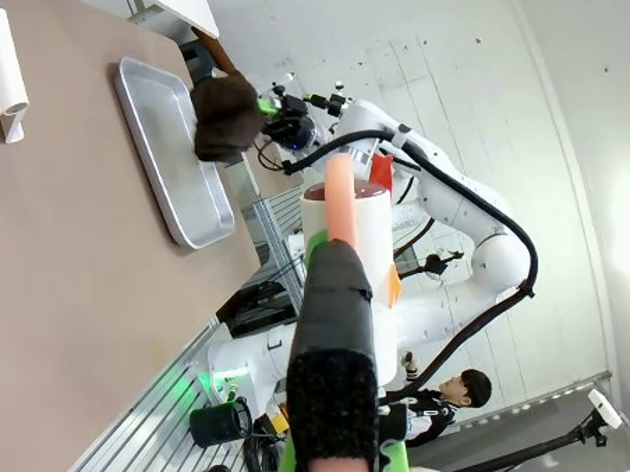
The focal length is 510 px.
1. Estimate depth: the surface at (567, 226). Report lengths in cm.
Approx. 371 centimetres.
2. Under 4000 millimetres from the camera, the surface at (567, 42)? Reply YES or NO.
YES.
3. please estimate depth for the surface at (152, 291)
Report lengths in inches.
Approx. 27 inches.
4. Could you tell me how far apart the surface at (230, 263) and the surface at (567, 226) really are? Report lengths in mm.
Approx. 3462 millimetres.
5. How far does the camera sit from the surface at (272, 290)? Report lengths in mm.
Approx. 2493 millimetres.
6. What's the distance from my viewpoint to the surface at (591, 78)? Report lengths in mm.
Approx. 2741 millimetres.
